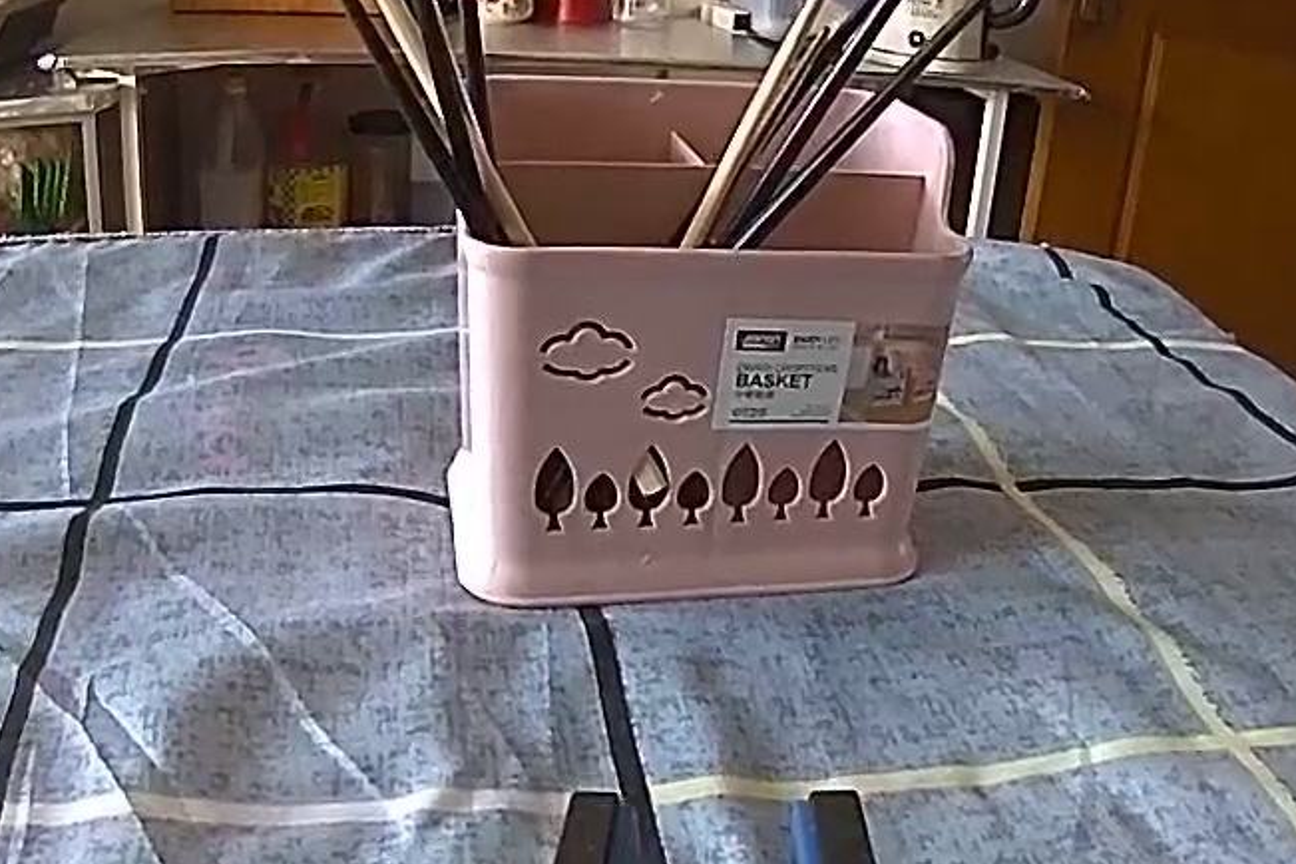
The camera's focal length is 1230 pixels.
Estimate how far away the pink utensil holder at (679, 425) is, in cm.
36.2
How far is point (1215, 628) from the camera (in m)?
0.38
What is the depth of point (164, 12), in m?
1.45
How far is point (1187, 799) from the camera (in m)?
0.30
